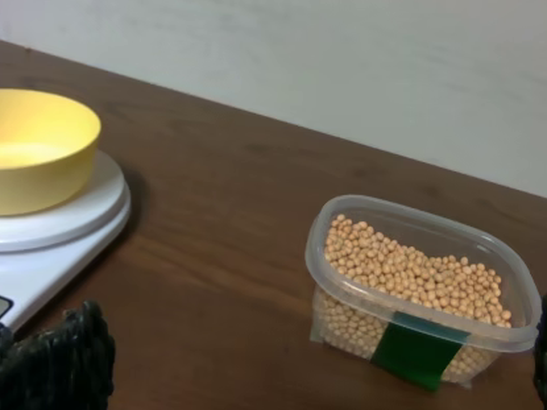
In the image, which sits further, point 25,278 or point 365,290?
point 25,278

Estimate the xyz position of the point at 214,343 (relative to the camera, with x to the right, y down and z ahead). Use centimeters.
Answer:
(-3.8, 9.1, 29.0)

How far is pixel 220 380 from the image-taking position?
10.59 inches

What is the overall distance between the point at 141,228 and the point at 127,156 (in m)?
0.123

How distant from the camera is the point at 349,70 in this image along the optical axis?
1.812 feet

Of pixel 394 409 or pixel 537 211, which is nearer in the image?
pixel 394 409

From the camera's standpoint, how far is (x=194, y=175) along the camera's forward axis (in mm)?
455

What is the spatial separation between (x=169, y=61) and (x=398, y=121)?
33.1 centimetres

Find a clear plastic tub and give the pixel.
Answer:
(425, 289)

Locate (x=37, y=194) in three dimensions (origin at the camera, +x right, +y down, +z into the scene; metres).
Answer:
(-0.152, -0.007, 0.291)

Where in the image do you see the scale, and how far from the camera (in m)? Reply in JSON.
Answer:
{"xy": [17, 223], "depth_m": 0.297}

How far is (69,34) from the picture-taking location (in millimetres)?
629

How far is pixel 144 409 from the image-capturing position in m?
0.248

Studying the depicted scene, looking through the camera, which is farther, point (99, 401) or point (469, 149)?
point (469, 149)

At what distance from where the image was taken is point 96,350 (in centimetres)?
9.6

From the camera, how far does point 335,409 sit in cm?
26.1

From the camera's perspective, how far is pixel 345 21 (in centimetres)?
52.2

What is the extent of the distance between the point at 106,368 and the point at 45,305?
0.224m

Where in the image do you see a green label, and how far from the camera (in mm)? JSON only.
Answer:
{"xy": [414, 352], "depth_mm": 270}

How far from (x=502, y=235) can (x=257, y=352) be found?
12.69 inches
